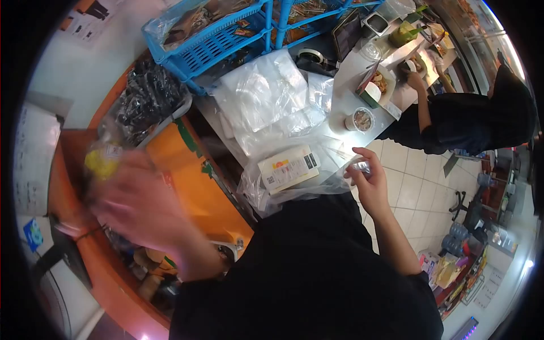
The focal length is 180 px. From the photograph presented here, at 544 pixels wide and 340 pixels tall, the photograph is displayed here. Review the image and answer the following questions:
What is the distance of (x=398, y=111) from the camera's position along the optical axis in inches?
24.69

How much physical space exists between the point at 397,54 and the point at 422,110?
0.348m

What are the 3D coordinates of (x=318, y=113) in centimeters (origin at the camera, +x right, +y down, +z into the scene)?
(13.2, -22.2, 57.2)

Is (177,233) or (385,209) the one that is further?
(385,209)

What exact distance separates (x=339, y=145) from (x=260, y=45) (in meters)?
0.467

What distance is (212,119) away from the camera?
57.0 centimetres

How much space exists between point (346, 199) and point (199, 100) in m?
0.621

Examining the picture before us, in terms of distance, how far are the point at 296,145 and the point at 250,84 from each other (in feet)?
0.810

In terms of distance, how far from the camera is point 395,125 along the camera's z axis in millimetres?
811

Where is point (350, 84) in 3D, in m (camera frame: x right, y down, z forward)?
(0.287, -0.379, 0.601)

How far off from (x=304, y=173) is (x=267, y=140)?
160 mm

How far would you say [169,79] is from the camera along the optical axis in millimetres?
417

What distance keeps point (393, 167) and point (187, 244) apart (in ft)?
6.330

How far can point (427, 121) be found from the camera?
0.522 m

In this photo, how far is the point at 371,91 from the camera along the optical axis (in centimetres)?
55.7

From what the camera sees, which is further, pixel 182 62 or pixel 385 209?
pixel 182 62

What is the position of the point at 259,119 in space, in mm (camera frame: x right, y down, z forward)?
(-65, -176, 511)

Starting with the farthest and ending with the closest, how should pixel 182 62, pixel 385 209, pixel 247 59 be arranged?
pixel 247 59, pixel 182 62, pixel 385 209

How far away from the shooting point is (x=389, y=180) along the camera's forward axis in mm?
1629

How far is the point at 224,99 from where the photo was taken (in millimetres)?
495

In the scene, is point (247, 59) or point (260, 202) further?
point (247, 59)

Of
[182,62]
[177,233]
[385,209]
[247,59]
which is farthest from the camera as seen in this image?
[247,59]

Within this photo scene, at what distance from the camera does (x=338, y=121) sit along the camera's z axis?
2.009 feet
